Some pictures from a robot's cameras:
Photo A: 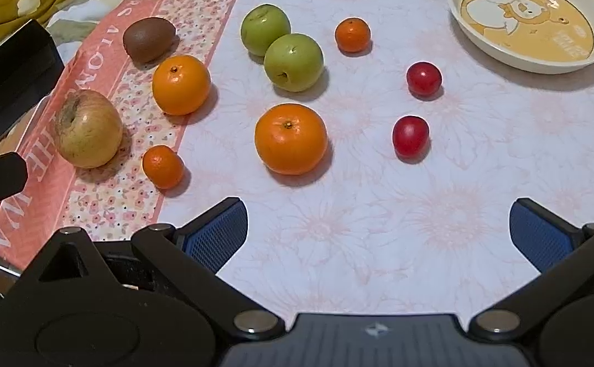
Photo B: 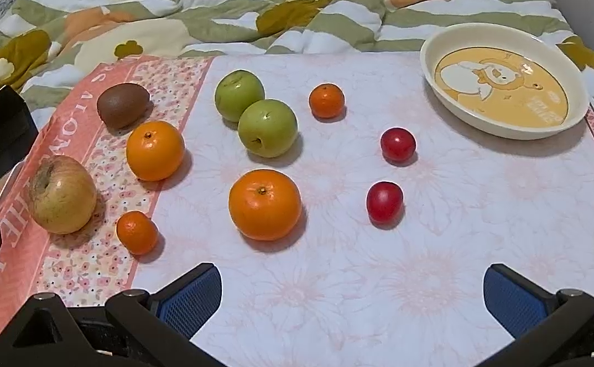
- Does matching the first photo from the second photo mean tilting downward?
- yes
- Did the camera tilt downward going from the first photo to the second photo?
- no
